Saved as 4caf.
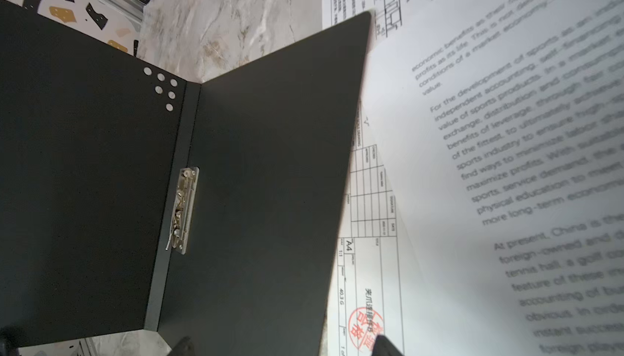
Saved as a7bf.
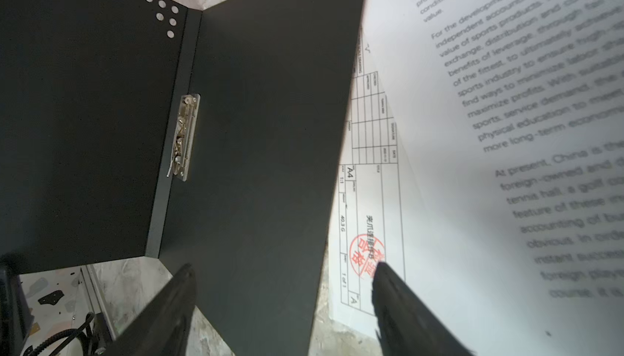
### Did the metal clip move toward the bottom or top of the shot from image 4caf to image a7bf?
top

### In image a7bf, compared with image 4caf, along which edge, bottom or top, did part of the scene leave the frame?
top

